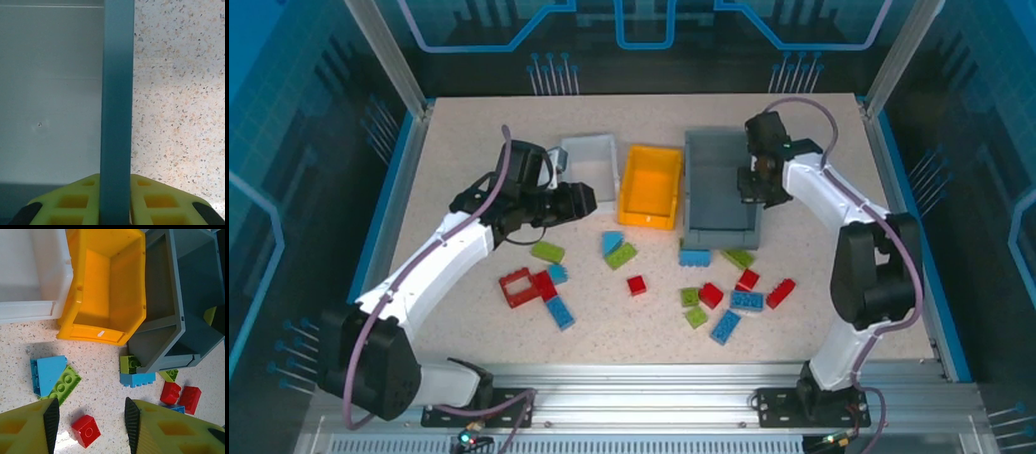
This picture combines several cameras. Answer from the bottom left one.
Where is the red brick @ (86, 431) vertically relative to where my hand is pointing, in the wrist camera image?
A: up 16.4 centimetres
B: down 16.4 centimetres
B

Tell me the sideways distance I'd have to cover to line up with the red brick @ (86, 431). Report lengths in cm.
Left 0.8 centimetres.

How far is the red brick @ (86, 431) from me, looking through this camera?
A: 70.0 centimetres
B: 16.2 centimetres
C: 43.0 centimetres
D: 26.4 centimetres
D

